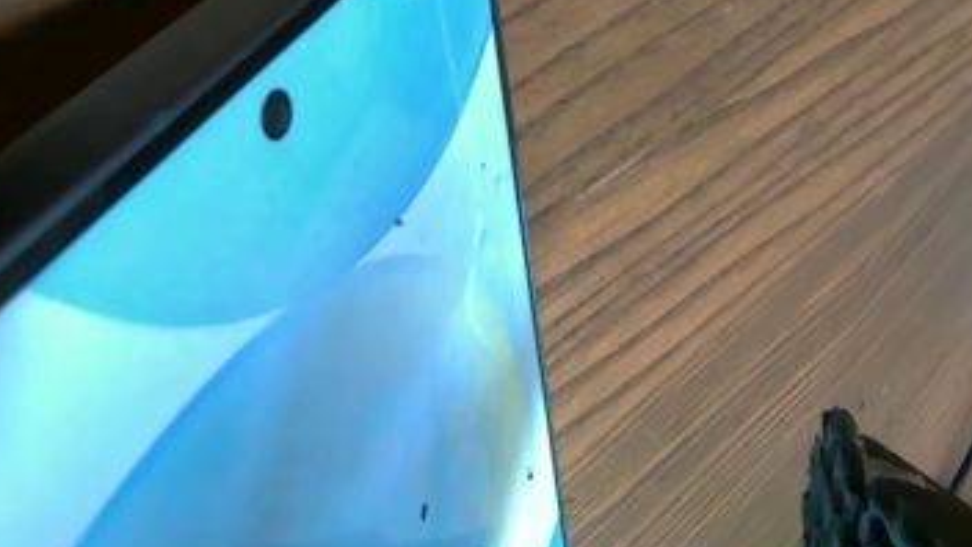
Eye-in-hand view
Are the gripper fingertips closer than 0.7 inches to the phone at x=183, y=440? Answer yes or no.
no
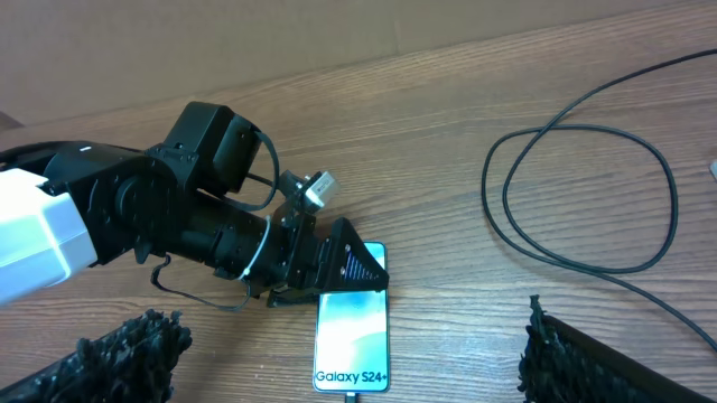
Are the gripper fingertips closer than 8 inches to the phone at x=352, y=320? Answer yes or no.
no
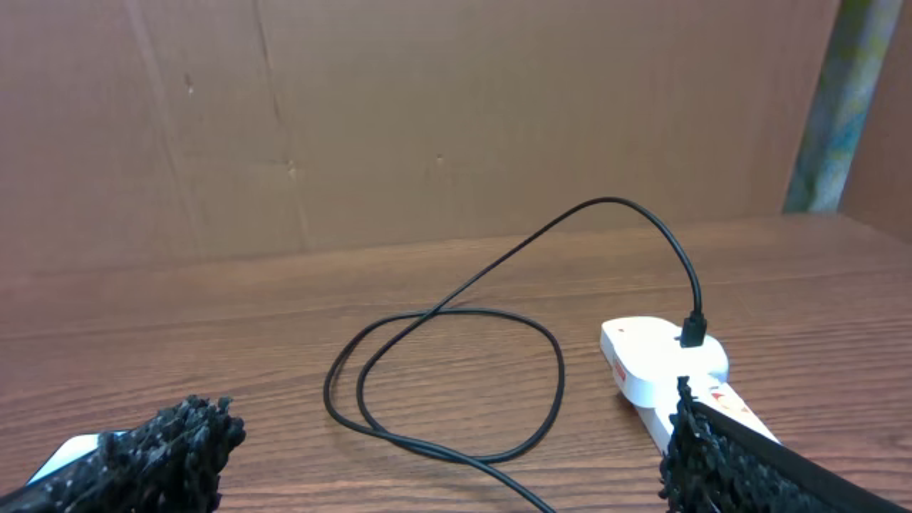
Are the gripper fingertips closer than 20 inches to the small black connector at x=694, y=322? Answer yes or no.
yes
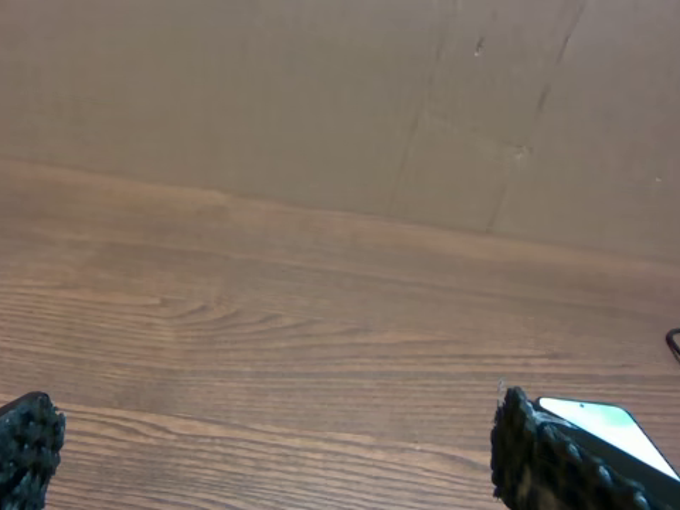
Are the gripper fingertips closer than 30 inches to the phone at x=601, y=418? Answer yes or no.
yes
